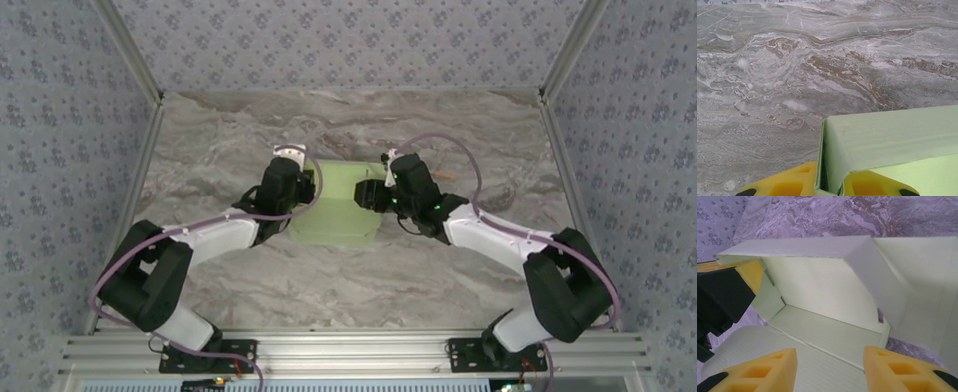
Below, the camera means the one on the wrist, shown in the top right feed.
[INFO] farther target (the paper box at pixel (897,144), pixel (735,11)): Pixel (735,11)
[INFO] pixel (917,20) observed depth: 38.9 centimetres
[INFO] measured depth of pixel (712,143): 20.3 centimetres
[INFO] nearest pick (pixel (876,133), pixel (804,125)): Pixel (876,133)
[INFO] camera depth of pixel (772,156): 20.2 centimetres
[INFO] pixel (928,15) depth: 40.3 centimetres
